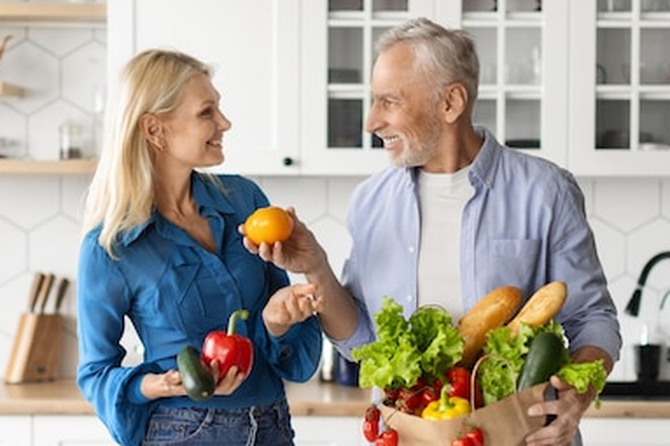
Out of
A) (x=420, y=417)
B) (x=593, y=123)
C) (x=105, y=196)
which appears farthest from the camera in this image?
(x=593, y=123)

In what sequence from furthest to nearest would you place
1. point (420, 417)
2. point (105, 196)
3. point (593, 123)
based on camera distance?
point (593, 123) → point (105, 196) → point (420, 417)

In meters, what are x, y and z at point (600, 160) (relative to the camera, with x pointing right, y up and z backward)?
(0.74, 0.18, -4.03)

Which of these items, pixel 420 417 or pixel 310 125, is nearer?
pixel 420 417

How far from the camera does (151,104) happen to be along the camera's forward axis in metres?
2.63

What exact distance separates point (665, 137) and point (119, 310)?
79.2 inches

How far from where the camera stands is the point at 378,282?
8.88 feet

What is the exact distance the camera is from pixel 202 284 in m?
2.64

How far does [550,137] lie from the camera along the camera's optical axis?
13.2ft

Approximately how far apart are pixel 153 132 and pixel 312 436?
143cm

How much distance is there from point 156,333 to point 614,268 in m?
2.14

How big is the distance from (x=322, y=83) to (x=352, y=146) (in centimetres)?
20

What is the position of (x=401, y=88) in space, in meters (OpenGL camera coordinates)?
(0.12, 0.25, -2.66)

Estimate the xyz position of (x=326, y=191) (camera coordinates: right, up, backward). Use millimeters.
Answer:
(-27, 97, -4415)

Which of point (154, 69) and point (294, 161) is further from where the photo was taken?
point (294, 161)

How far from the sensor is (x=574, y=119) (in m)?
4.03

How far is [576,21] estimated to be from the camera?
4.03m

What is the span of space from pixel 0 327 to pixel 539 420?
2658mm

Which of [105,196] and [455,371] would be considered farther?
[105,196]

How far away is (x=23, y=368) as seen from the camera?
167 inches

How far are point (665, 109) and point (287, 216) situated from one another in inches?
75.2

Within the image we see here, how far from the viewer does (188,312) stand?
2622mm

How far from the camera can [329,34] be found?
407 cm
